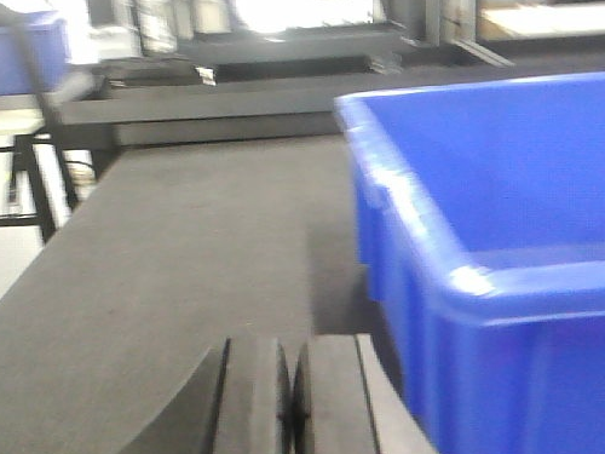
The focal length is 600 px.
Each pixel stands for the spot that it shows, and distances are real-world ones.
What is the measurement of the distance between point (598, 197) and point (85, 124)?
83.7 cm

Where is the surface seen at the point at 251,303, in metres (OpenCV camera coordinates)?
(-0.049, 0.072, 0.564)

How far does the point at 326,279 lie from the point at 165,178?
42.8 centimetres

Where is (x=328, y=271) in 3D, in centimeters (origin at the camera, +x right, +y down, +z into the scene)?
(2.6, 4.5, 60.7)

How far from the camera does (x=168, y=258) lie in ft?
2.184

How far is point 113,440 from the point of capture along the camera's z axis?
41.7cm

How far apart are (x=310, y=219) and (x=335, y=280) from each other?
155mm

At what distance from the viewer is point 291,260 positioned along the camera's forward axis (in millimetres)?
637

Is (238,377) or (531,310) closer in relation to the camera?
(238,377)

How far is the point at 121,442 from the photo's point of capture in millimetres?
412

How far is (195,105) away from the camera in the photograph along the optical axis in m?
1.038

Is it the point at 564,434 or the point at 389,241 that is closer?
the point at 564,434

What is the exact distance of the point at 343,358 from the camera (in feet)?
0.325

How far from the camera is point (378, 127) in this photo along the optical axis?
1.857 feet

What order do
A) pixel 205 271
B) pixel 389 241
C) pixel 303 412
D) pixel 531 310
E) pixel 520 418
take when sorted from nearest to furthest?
pixel 303 412
pixel 531 310
pixel 520 418
pixel 389 241
pixel 205 271

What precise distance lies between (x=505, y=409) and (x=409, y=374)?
0.104 metres

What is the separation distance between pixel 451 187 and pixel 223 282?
0.246m

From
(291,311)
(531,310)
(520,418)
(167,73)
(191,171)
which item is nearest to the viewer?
(531,310)

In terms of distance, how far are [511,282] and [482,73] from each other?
0.852 m

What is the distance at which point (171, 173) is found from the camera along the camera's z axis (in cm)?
94.4

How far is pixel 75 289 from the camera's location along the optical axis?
622 mm

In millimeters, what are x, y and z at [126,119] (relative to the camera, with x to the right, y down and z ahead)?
(-311, -190, 1039)

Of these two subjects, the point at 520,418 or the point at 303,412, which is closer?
the point at 303,412
